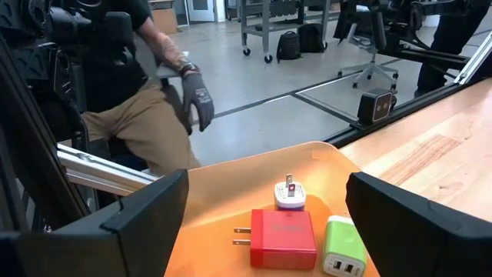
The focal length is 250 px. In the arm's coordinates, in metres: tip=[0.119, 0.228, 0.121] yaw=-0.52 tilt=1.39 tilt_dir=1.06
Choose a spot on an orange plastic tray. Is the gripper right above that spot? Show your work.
Orange plastic tray: at (231, 185)
Where the gripper would land: below the image
Gap right in the image ≈ -0.029 m
Gap up in the image ≈ 0.109 m
Image right, in the arm's axes = (cos(yaw), sin(yaw)) = (cos(-0.52), sin(-0.52)) = (0.868, -0.497)
Image up, in the arm's axes = (-sin(yaw), cos(yaw)) = (0.497, 0.868)
Move = gap right × image right + gap up × image up = -0.029 × (0.868, -0.497) + 0.109 × (0.497, 0.868) = (0.029, 0.109) m
Goal = tip + move = (0.119, 0.228) + (0.029, 0.109) = (0.148, 0.337) m
Distance to move = √(0.029² + 0.109²) = 0.113 m
Lined up (within 0.02 m)? 0.113 ≥ 0.02, so no
